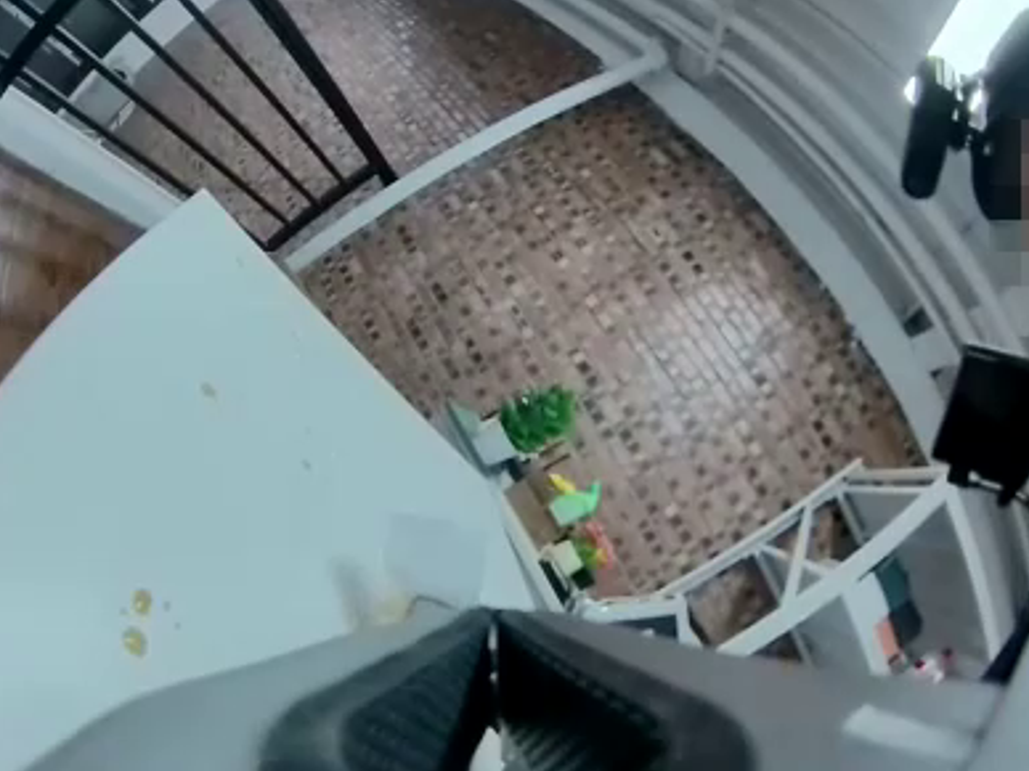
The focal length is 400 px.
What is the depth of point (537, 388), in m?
1.64
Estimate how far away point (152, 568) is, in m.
0.16
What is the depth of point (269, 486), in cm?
28.0
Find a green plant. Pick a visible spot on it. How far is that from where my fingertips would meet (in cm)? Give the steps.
Where the fingertips would meet: at (505, 598), depth ≈ 11.0 cm
Green plant: at (539, 414), depth ≈ 96.1 cm
Ahead = object depth - fingertip depth = 96.1 - 11.0 = 85.1 cm
Right of the fingertips ≈ 14.1 cm
Down from the fingertips ≈ -5.5 cm
Distance = √(ahead² + right² + down²) = √(85.1² + 14.1² + (-5.5)²) = 86.4 cm
